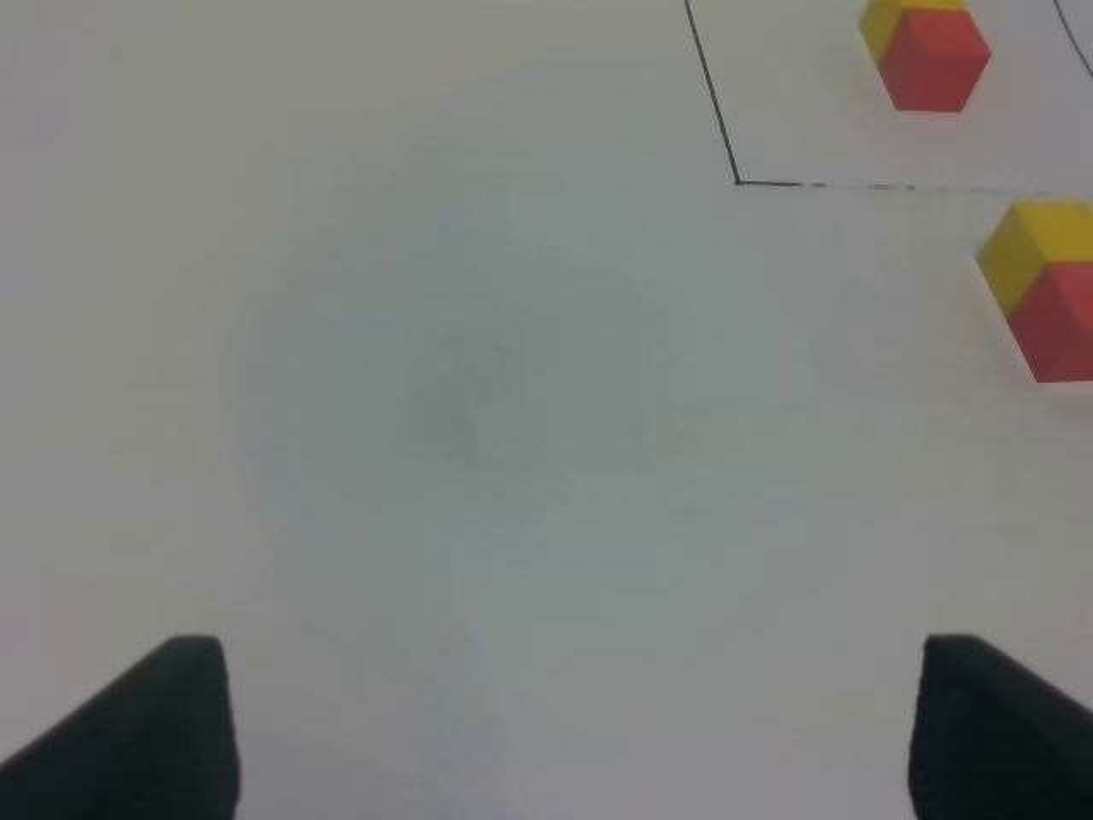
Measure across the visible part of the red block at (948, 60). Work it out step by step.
Physical span ≈ 5.8 cm
Edge pixels: (882, 58), (986, 62)
Span in pixels = √((986 - 882)² + (62 - 58)²) = 104 px
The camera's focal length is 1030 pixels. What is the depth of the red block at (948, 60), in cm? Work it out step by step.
Distance = focal length · physical span / span in pixels = 1030 · 5.8 / 104 = 57.4 cm
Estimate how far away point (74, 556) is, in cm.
37.0
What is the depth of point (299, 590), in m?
0.373
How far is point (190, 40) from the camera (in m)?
0.556
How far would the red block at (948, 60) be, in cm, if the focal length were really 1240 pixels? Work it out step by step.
Distance = focal length · physical span / span in pixels = 1240 · 5.8 / 104 = 69.2 cm
